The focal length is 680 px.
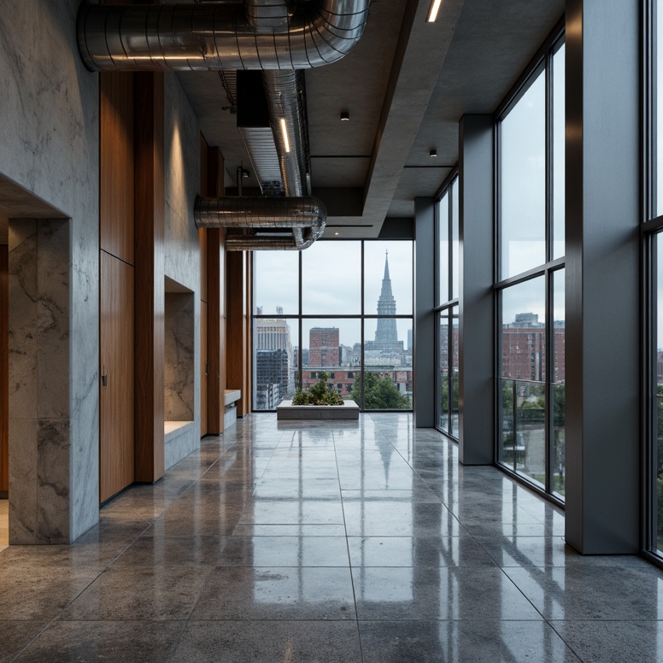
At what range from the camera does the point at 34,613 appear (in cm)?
386

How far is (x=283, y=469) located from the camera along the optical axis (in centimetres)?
878

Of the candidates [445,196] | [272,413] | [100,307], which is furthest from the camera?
[272,413]

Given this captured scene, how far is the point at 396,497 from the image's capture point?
23.1 ft

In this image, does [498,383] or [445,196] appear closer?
[498,383]

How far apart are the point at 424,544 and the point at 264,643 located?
211 centimetres

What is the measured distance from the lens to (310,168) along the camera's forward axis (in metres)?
12.0

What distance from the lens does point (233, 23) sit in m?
5.11

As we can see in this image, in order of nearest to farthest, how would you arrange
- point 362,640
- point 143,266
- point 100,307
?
point 362,640 → point 100,307 → point 143,266

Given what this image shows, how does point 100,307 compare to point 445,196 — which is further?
point 445,196

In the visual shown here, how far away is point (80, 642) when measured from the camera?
3465mm

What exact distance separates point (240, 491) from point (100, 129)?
12.7ft

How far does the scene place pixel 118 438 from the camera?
6901mm

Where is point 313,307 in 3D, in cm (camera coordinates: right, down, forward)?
(-48, -65, 1802)

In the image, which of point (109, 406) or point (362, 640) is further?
point (109, 406)

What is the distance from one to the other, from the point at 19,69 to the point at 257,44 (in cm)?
173

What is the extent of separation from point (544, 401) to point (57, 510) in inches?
195

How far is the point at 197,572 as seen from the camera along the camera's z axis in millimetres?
4589

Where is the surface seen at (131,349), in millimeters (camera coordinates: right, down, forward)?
(-2146, 185, 7328)

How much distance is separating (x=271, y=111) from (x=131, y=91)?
1519 millimetres

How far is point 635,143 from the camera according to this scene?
4.93 m

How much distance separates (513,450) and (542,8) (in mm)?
5143

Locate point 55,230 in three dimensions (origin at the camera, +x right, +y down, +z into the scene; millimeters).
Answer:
(-2086, -768, 5162)
